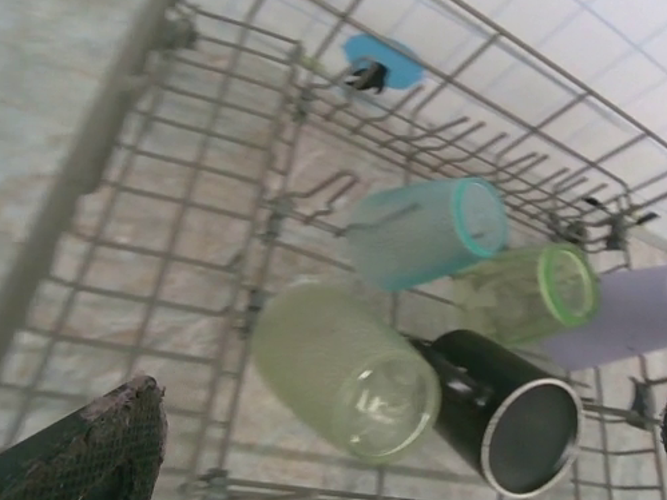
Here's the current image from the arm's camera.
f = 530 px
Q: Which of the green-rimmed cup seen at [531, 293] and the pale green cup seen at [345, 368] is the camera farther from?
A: the green-rimmed cup
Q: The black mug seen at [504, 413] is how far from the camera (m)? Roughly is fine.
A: about 0.31 m
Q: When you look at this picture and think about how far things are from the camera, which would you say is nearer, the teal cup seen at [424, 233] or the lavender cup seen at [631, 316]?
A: the teal cup
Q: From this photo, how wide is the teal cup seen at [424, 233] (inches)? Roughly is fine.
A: about 3 in
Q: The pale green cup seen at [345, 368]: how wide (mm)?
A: about 66 mm
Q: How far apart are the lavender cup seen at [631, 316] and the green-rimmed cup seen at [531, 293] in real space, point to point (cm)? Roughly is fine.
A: about 10 cm
